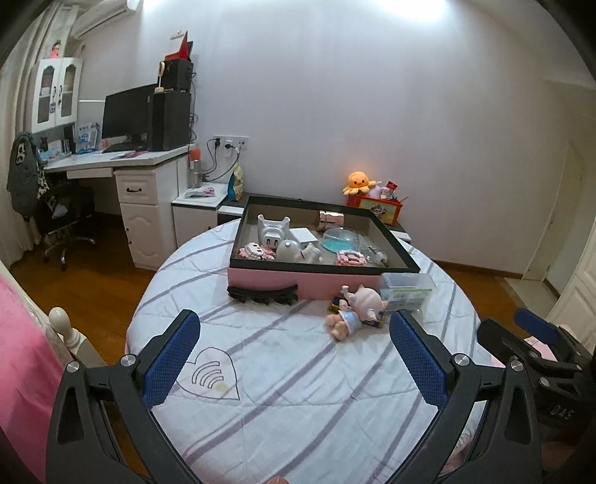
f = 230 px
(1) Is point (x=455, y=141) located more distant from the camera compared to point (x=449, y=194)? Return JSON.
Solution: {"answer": false}
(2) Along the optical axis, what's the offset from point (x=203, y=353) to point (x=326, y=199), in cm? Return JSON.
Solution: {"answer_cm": 137}
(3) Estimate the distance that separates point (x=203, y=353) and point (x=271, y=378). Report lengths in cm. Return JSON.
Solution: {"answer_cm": 8}
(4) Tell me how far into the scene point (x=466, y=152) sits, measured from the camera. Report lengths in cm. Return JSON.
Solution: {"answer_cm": 131}
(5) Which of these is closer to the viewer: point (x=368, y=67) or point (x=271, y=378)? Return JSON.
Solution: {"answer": "point (x=271, y=378)"}
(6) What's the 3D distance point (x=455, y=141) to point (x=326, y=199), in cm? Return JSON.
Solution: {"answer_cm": 114}
